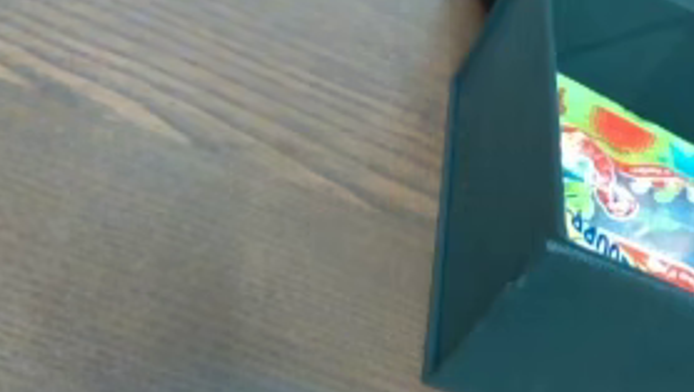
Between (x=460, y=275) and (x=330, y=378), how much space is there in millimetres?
59

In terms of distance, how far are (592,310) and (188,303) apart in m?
0.123

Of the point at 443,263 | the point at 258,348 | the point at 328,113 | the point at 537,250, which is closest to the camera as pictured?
the point at 537,250

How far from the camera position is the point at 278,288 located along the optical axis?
0.274 meters

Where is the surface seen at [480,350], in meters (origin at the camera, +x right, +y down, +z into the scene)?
(0.041, 0.048, 0.251)

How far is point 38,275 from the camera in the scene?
24.3 cm

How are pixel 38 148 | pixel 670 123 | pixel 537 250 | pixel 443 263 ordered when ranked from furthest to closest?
pixel 670 123 → pixel 443 263 → pixel 38 148 → pixel 537 250

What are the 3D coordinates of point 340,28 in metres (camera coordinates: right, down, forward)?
(-0.004, -0.079, 0.395)

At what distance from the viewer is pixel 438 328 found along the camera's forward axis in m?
0.278

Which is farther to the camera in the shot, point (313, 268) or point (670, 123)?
point (670, 123)

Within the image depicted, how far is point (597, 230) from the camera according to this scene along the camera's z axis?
0.314 m

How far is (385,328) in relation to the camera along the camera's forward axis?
0.278 meters

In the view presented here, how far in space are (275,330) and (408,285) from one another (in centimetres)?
5.8

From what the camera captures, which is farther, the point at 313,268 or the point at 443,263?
the point at 443,263

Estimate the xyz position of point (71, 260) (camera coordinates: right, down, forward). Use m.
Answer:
(-0.087, 0.021, 0.251)

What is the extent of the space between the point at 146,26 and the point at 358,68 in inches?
3.79

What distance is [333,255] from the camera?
29.3 cm

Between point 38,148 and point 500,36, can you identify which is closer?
point 38,148

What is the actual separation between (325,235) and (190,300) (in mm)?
62

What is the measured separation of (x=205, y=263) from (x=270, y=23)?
0.148 meters

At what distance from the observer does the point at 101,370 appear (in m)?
0.229

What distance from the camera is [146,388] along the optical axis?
0.757 feet

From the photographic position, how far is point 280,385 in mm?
248
